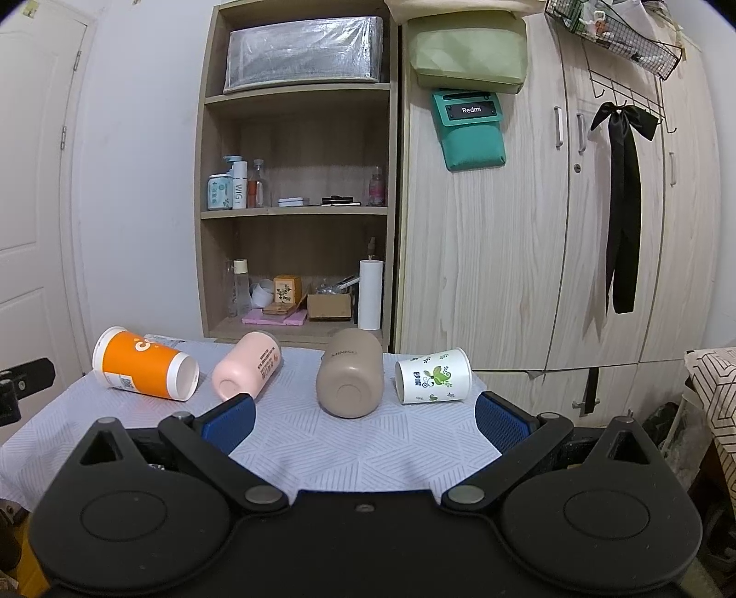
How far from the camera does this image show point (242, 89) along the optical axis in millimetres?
644

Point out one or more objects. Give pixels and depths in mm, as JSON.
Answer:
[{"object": "beige MINISO tumbler", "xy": [351, 379], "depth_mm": 350}]

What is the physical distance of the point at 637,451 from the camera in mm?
62

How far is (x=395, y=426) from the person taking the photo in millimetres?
362

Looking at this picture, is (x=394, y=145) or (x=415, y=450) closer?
(x=415, y=450)

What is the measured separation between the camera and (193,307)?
3.894ft

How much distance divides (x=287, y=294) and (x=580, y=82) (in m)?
0.99

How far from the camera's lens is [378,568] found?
0.132ft

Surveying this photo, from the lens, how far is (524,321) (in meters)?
0.74

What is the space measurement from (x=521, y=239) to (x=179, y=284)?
3.784ft

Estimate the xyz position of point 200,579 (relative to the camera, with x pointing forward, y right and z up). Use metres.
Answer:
(0.034, -0.024, -0.037)

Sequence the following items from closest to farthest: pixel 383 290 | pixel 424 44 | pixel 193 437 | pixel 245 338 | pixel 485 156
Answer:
pixel 193 437, pixel 245 338, pixel 424 44, pixel 485 156, pixel 383 290

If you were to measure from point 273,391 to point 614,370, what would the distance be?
0.92m

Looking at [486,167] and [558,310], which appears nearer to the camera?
[486,167]

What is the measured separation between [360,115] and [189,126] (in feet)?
2.10

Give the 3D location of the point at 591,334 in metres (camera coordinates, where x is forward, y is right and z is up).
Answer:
(0.752, 0.585, -0.042)

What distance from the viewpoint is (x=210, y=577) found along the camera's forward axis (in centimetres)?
3.5

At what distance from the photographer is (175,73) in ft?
2.94
